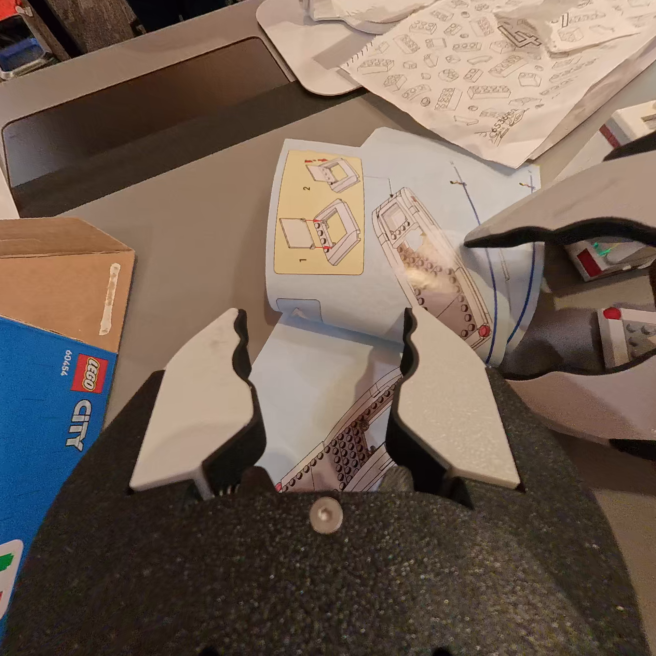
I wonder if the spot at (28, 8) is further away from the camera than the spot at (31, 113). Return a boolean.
True

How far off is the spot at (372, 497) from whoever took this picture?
5.2 centimeters

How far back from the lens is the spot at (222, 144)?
23.4 centimeters

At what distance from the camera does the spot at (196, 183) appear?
22.1 centimeters

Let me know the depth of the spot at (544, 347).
16.8 centimeters

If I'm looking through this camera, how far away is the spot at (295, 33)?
27.0 centimeters

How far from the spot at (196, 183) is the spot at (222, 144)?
4.5 centimeters

